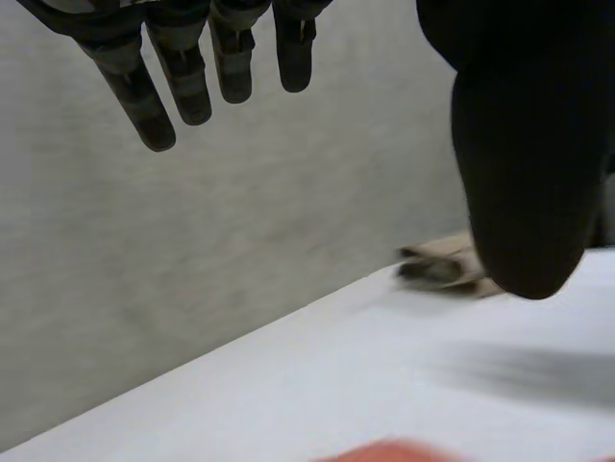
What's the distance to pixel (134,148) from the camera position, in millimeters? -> 612 mm
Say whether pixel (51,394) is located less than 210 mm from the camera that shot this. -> No
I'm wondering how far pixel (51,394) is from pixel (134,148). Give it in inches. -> 14.9 in
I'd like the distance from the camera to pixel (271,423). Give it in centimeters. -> 37.0 cm
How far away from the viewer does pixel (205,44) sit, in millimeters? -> 703 mm
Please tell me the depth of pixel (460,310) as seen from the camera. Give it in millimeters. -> 534 mm
